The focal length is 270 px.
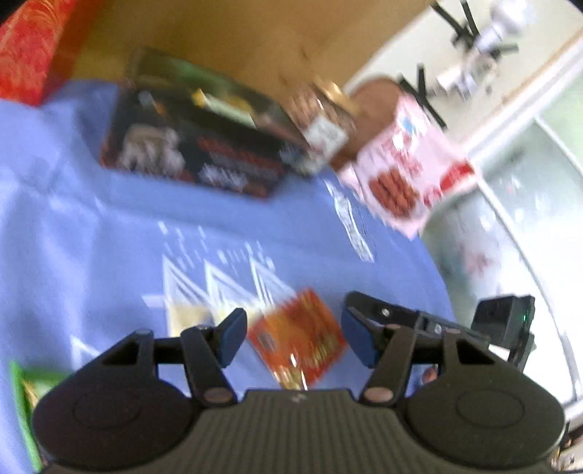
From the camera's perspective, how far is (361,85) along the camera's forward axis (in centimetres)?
42.2

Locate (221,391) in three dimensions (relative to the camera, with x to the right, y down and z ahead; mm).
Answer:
(-19, 36, 60)

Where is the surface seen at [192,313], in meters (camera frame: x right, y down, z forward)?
(-0.075, 0.045, 0.179)

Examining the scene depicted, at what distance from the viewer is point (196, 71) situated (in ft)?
0.838

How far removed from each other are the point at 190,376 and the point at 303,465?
41 millimetres

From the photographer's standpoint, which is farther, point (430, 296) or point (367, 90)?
point (430, 296)

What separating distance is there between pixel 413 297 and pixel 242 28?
50.3 cm

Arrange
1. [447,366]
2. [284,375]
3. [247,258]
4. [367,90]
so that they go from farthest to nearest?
[367,90] > [247,258] > [284,375] > [447,366]

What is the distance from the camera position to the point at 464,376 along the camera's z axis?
0.059 m

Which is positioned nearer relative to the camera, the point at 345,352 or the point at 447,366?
the point at 447,366

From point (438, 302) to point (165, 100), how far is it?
0.565 meters

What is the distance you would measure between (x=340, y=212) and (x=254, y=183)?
0.624 feet

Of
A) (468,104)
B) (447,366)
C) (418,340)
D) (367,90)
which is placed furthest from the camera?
(468,104)

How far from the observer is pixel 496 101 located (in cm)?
52.1

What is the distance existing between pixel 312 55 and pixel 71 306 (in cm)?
44.8

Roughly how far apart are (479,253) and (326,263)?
0.530 metres

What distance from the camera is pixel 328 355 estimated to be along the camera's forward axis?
0.229 metres

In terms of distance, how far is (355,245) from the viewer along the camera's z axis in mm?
406

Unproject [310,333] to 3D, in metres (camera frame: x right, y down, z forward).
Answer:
(0.011, 0.072, 0.228)

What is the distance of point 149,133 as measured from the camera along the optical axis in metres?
0.186

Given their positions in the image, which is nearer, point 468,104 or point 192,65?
point 192,65

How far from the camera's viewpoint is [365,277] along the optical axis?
0.360 m

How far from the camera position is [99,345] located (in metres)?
0.120
